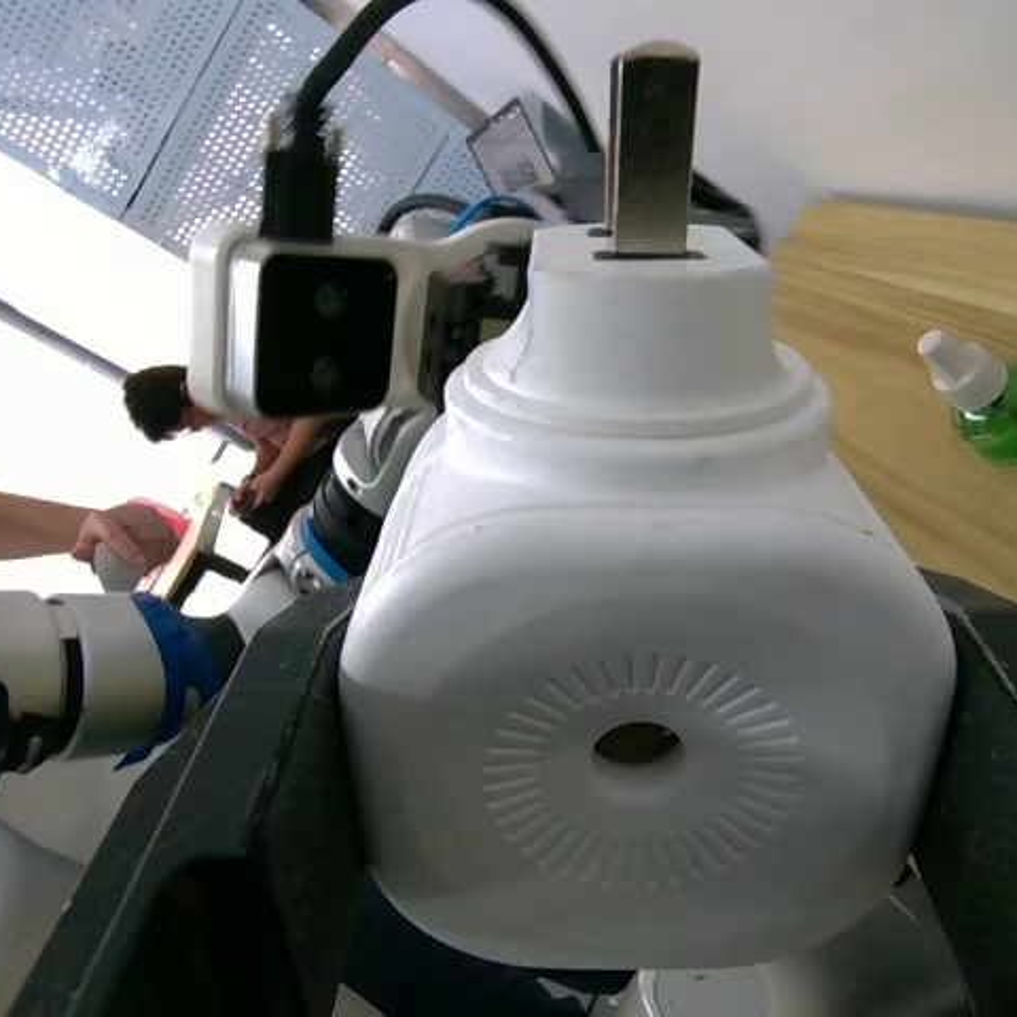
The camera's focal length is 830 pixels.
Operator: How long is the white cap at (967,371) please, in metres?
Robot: approx. 0.046 metres
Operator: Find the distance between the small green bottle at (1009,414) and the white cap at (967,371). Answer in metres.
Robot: approx. 0.034 metres
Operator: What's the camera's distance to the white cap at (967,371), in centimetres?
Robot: approx. 38.3 centimetres
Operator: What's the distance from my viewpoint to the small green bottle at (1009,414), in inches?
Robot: approx. 15.6 inches
